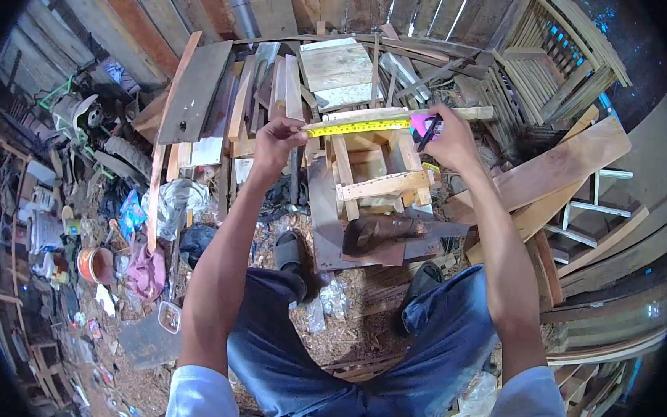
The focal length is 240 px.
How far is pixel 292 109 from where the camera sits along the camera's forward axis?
27.74 inches

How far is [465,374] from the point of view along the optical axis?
0.864 ft

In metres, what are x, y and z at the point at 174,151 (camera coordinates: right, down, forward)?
(-0.581, -0.204, 0.698)

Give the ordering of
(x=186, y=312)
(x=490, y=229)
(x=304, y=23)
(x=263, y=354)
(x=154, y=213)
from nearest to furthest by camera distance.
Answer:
(x=186, y=312)
(x=490, y=229)
(x=263, y=354)
(x=154, y=213)
(x=304, y=23)

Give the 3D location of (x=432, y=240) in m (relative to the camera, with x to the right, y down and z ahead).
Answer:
(0.256, 0.083, 0.565)

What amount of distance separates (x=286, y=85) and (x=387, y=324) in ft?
2.949

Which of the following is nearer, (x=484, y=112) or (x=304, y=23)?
(x=484, y=112)

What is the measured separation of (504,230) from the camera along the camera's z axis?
0.789ft

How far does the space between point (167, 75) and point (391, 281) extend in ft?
4.818

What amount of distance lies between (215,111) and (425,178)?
64.3cm

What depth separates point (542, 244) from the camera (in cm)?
56.4

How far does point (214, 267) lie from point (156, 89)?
1283 mm

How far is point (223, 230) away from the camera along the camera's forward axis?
0.295 m

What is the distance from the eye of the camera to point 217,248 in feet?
0.913

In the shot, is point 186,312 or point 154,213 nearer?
point 186,312

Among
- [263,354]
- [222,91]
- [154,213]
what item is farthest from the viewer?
[154,213]

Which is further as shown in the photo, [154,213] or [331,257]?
[154,213]

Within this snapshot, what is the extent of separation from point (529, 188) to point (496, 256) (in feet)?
2.114

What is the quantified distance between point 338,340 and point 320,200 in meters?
0.478

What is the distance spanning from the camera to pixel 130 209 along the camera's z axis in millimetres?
844

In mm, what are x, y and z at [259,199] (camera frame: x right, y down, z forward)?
(-114, -13, 350)

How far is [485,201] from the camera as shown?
0.258 metres

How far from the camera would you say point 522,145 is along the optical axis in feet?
2.825
